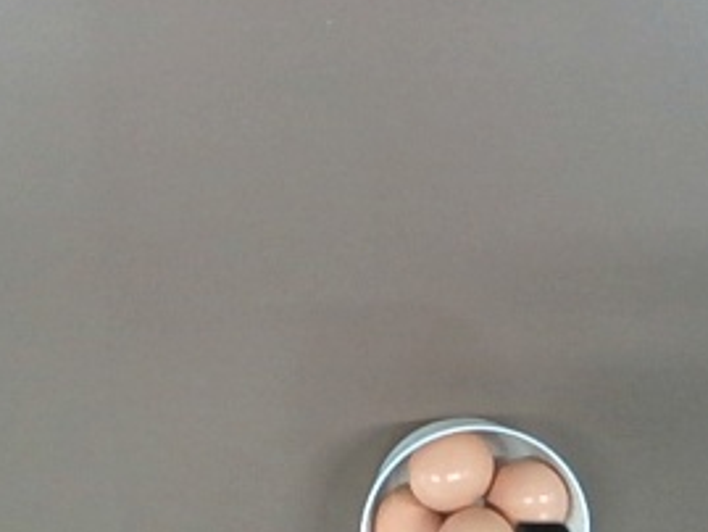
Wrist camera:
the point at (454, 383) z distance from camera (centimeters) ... 57.1
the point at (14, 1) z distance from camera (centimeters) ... 51.3
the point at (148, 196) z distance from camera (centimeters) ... 53.8
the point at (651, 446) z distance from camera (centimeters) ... 58.6
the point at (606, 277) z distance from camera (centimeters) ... 56.6
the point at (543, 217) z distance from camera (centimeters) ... 55.7
